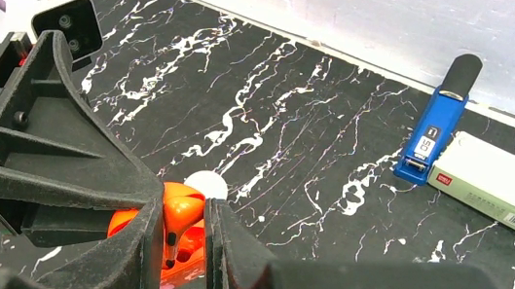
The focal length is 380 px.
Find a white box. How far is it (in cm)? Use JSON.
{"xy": [474, 172], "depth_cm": 35.7}
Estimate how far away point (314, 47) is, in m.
0.535
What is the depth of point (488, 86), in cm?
44.2
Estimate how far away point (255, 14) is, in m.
0.587
